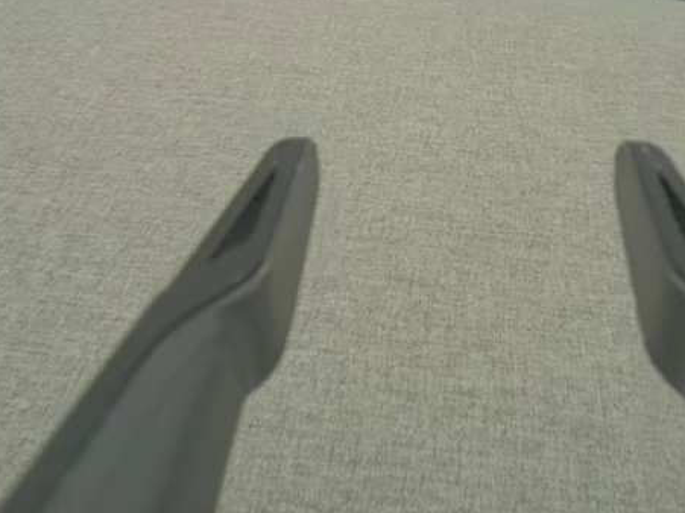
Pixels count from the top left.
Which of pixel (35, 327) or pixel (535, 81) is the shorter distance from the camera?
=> pixel (35, 327)
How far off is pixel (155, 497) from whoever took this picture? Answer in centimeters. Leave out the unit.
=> 7
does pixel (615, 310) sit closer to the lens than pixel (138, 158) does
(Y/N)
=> Y
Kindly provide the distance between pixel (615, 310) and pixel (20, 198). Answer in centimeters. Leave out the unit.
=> 21
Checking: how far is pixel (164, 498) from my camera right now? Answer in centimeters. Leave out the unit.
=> 7
